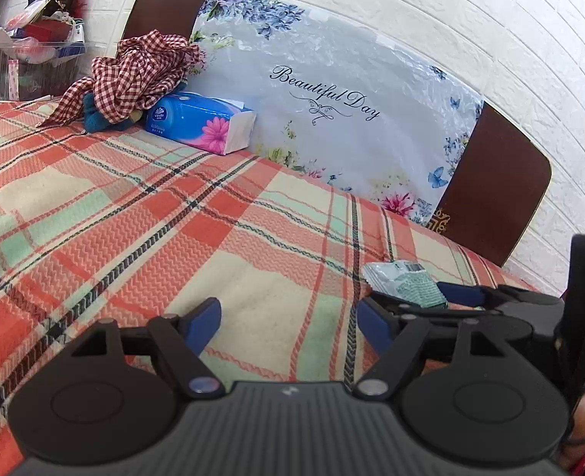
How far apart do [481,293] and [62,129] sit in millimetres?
489

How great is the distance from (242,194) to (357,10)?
1.139ft

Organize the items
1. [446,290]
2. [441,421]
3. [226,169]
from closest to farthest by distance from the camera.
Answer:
[441,421] → [446,290] → [226,169]

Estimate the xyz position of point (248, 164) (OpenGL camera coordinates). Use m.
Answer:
(-0.056, 0.093, -0.353)

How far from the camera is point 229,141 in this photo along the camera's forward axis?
1.156 ft

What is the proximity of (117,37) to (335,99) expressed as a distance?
1.457 ft

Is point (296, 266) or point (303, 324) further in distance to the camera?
point (296, 266)

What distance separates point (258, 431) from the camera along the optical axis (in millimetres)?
46

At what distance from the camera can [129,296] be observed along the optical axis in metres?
0.134

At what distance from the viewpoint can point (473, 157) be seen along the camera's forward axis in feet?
1.262

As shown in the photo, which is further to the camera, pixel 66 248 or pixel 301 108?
pixel 301 108

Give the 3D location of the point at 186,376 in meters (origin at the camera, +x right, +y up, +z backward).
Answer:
(-0.026, -0.034, -0.061)

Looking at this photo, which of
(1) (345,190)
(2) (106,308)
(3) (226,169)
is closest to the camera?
(2) (106,308)

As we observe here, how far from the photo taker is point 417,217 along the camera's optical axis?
0.443 metres

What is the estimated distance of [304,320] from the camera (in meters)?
0.172

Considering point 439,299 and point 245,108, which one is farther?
point 245,108

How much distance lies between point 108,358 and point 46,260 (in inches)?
4.25

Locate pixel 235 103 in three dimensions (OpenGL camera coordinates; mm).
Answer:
(-80, 189, -366)

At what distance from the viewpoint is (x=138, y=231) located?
0.177 metres

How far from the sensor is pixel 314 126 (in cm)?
40.3

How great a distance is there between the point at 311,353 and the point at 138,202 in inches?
6.69

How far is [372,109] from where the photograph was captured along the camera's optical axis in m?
0.380

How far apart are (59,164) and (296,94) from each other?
1.074 feet
